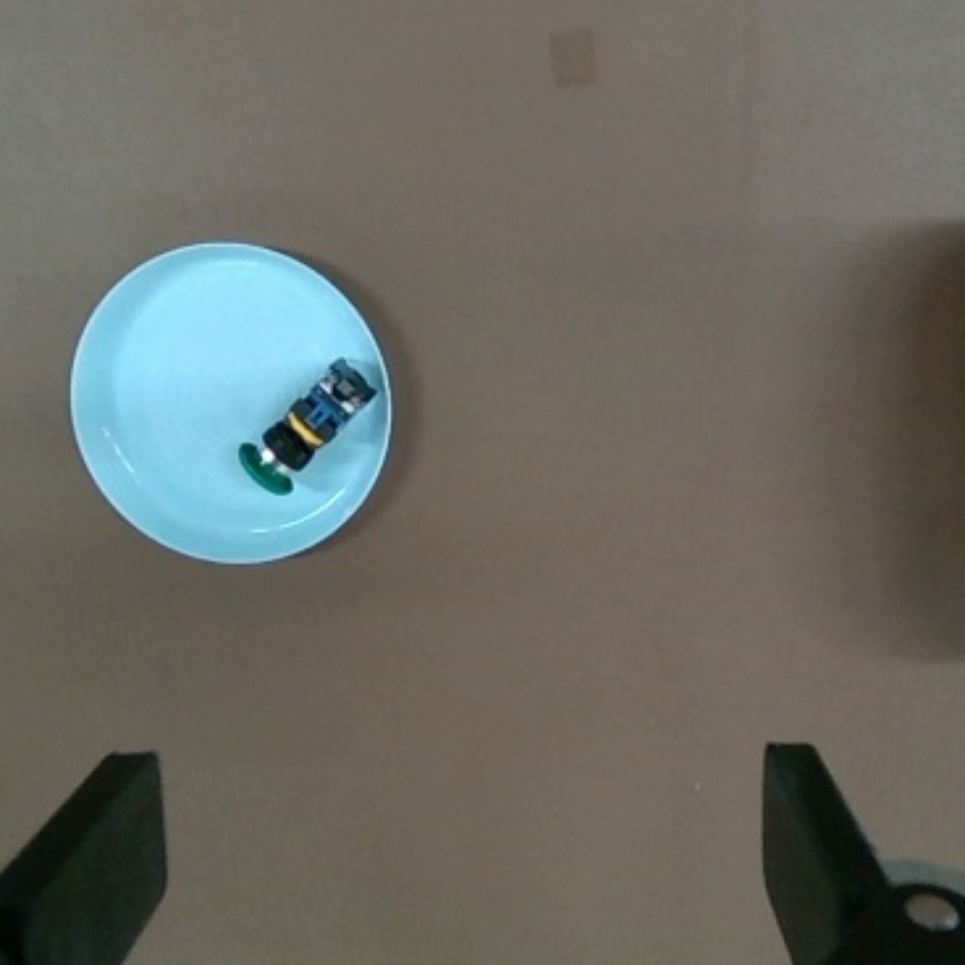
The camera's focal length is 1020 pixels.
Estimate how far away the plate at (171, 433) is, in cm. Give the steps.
True size ≈ 18.3 cm
Edge pixels: (230, 245), (230, 562)
Apparent size = 562 - 245 = 317 px
Depth = focal length · true size / apparent size = 1020 · 18.3 / 317 = 58.9 cm
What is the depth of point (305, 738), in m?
0.62
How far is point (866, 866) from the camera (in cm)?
11.6
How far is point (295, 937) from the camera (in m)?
0.64
